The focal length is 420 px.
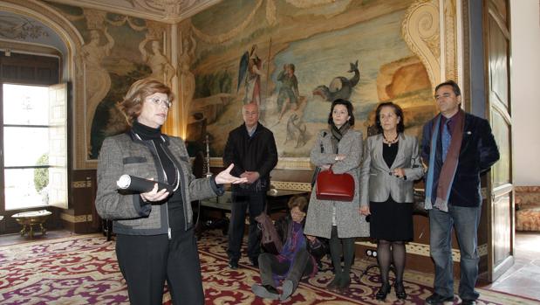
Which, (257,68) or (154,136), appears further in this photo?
(257,68)

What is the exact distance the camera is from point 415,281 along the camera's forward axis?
4.29 m

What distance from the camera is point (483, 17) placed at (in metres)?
4.32

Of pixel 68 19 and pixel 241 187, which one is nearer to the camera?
pixel 241 187

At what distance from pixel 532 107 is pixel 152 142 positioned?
8609 millimetres

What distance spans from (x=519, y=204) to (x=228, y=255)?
233 inches

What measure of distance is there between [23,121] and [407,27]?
7026mm

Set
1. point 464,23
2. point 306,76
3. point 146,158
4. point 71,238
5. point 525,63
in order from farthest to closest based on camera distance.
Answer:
point 525,63, point 71,238, point 306,76, point 464,23, point 146,158

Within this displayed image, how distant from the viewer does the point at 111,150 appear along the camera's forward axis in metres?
2.01

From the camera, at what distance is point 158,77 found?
859 cm

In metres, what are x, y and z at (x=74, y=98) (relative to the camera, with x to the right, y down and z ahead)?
(-3.55, -0.98, 7.59)

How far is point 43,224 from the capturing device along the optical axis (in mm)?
7750

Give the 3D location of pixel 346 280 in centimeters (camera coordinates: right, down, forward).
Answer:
(72, 120, 392)

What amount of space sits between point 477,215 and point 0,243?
702 centimetres

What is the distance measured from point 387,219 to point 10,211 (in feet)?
23.4

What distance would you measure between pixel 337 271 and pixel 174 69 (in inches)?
239

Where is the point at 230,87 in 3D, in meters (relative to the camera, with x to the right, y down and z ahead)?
(-0.68, -1.11, 7.21)

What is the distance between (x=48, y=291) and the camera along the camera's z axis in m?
4.21

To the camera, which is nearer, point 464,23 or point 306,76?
point 464,23

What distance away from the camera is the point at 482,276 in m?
4.27

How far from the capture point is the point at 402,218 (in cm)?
356

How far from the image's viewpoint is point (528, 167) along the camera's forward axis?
8.47 metres

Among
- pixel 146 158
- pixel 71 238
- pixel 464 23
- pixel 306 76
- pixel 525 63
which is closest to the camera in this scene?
pixel 146 158
